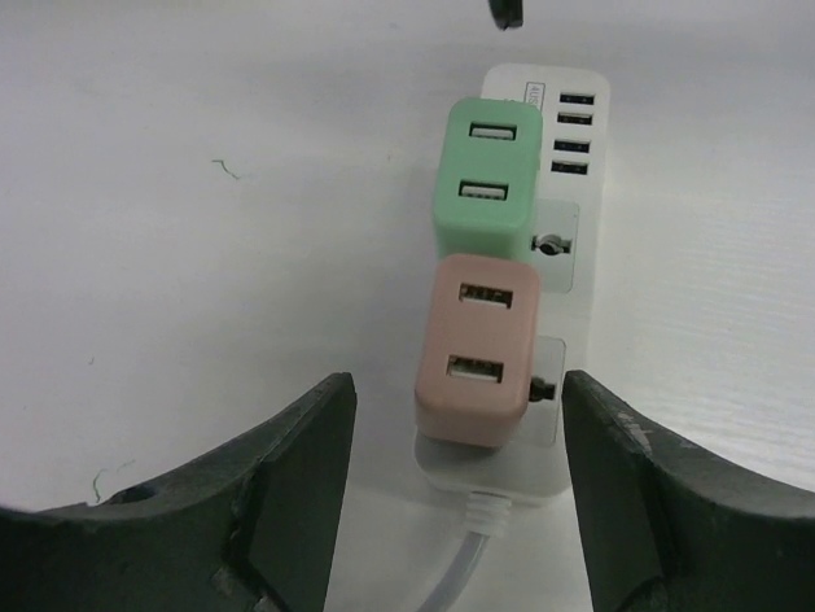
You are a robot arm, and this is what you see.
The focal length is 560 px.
1. Robot gripper fingers open to 5 cm: is the plug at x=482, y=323 too wide to fit between them? Return a boolean.
false
2. Is the green socket strip at x=486, y=184 too wide to grasp if the fingers open to 4 cm? Return a boolean.
false
3. Hey, how would you shift the white power strip at x=520, y=472 so it ends up where the plug at x=482, y=323 is? Use the camera's left/right, up/down and forward/back. (Unit: centimetres) No need to be exact. Use signs: + is right and down and forward.
-1, -4, -3
4. What 3D move in camera directions (left/right, up/down, forward/back) takes the green socket strip at x=486, y=184 to the position of the white power strip at x=520, y=472? (Unit: centimetres) No need to be exact. Use signs: + is right and down and forward.
+1, +8, +2
